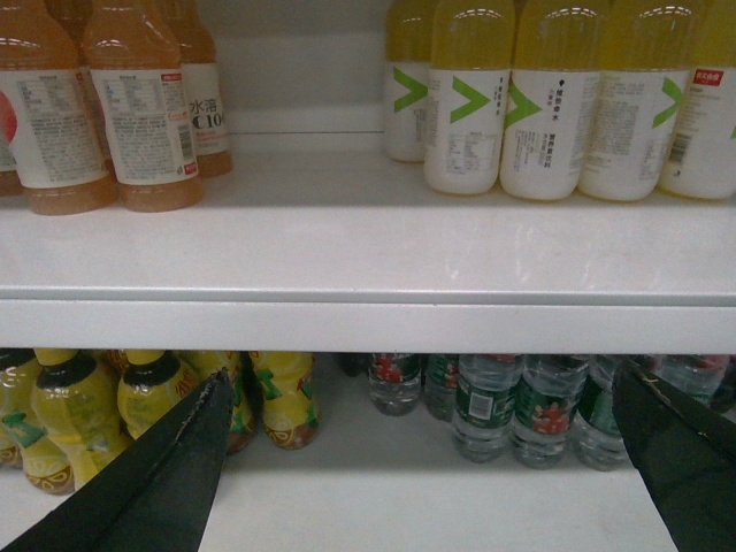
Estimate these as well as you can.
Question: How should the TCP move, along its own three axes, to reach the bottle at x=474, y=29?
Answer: right 0.066 m, up 0.062 m and forward 0.316 m

